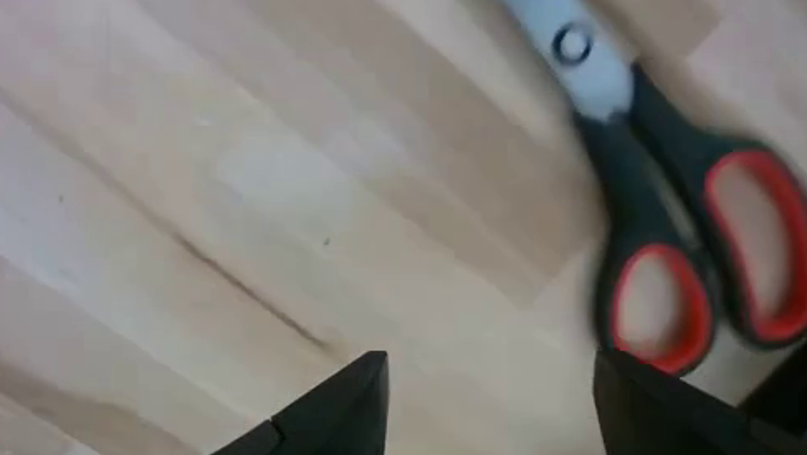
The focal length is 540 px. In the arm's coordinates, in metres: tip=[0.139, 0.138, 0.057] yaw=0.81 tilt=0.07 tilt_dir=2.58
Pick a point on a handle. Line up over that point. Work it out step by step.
Handle: at (695, 151)
Spot straight below the gripper: (488, 281)
Gap right in the image ~ 0.061 m
Gap up in the image ~ 0.042 m
Image right, in the arm's axes = (cos(yaw), sin(yaw)) = (cos(0.81), sin(0.81)) = (0.689, 0.724)
Image up, in the arm's axes = (-sin(yaw), cos(yaw)) = (-0.724, 0.689)
Move = gap right * image right + gap up * image up = 0.061 * (0.689, 0.724) + 0.042 * (-0.724, 0.689) = (0.012, 0.073) m
New position = tip + move = (0.139, 0.138) + (0.012, 0.073) = (0.151, 0.211) m
Length of the move = sqrt(0.012**2 + 0.073**2) = 0.074 m
Already lined up (within 0.02 m)? 0.074 >= 0.02, so no
